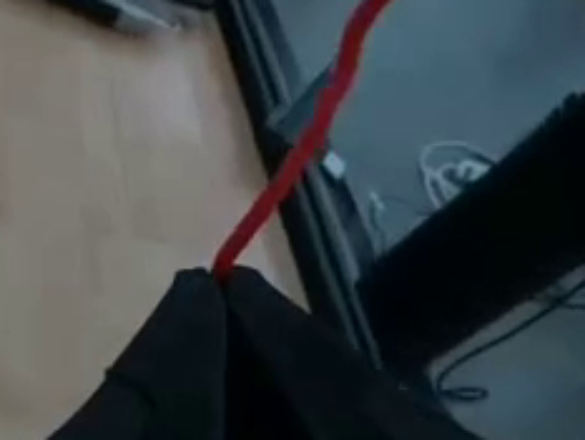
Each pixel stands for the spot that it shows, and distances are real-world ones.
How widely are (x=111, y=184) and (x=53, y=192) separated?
37 mm

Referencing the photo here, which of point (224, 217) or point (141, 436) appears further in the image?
point (224, 217)

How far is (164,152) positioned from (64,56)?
0.273ft

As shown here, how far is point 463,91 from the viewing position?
2.675m

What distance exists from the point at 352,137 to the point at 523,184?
1238 millimetres

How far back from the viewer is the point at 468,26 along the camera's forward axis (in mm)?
3023

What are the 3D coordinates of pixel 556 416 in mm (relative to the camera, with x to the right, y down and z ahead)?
(555, 421, 1936)

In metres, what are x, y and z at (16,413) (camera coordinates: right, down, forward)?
(-0.113, 0.079, 0.324)

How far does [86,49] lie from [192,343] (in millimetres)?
435

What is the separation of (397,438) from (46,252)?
33.8cm

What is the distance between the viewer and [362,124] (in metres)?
2.230

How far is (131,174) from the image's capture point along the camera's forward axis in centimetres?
44.2

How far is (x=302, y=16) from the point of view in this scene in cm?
240.3

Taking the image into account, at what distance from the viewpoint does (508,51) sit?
3.074 metres

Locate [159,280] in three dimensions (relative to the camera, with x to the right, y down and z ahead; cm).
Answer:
(-6.8, 3.0, 41.1)

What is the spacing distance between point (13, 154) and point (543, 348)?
183.4 cm

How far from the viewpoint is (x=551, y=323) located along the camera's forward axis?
214.4 centimetres

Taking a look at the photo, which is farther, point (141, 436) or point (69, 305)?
point (69, 305)

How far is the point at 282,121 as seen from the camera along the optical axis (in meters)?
0.514

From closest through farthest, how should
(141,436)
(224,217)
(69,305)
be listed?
(141,436)
(69,305)
(224,217)

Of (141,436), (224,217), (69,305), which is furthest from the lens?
(224,217)

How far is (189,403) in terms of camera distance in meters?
0.068
